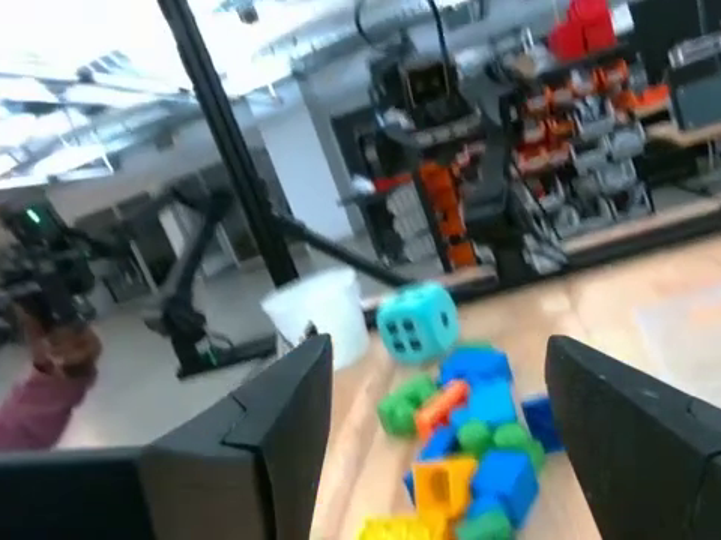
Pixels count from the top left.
Compared to the spot at (558, 249), how much farther from the lens is the spot at (26, 146)? ~3.94 meters
Compared to the spot at (238, 414), how much farther from the lens is the spot at (672, 171)? ~3.29 meters
Compared to the spot at (244, 171), how much farther from the lens is the spot at (446, 230)? ~2.03 meters
Depth of the spot at (277, 134) from the viewer? ~4.88 meters
Can you measure the spot at (672, 171) to the spot at (558, 249)? ~3.35 meters
Please estimate how far the spot at (277, 134) lies from the spot at (446, 230). ~2.67 meters
